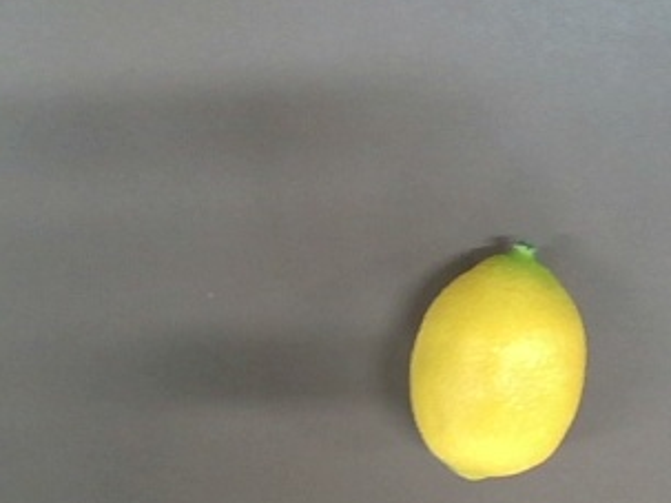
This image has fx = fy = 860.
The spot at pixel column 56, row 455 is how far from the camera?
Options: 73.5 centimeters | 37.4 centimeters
37.4 centimeters
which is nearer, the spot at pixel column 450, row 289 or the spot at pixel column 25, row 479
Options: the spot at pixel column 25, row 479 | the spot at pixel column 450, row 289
the spot at pixel column 450, row 289
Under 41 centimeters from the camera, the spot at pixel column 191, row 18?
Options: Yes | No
Yes
